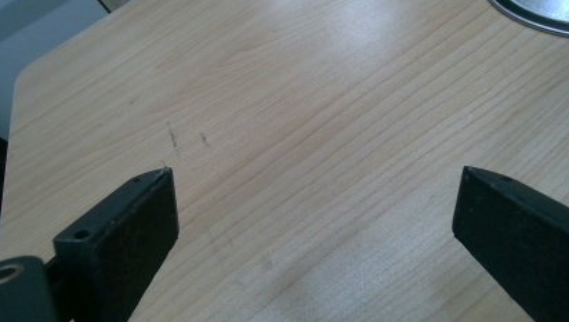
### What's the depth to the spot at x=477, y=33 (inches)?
7.2 in

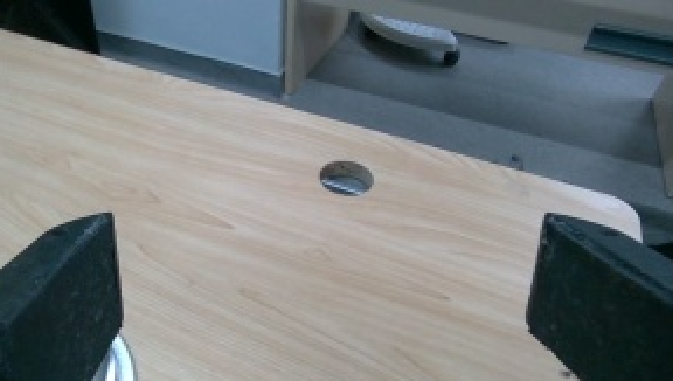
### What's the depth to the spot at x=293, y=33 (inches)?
60.8 in

